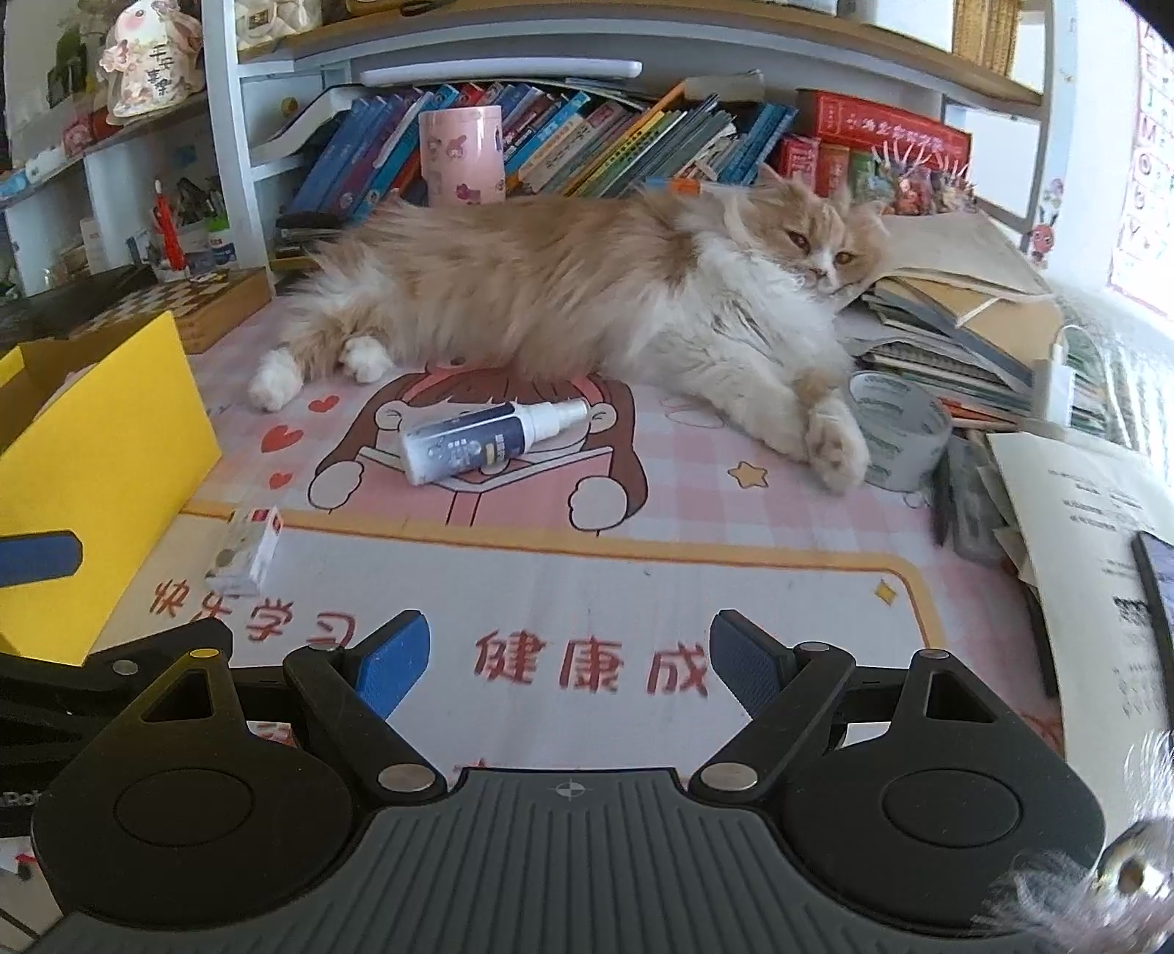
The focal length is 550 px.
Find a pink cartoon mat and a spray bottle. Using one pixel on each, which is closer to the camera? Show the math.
Pink cartoon mat: at (661, 558), depth ~ 27.1 cm
Spray bottle: at (489, 441), depth ~ 30.7 cm
Comparison: 27.1 < 30.7
Closer: pink cartoon mat
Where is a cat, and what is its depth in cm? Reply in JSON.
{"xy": [588, 294], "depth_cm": 36.8}
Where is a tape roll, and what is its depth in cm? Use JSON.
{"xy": [899, 434], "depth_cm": 28.5}
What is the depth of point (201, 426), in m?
0.31
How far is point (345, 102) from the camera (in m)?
0.50
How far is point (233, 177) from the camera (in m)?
0.49
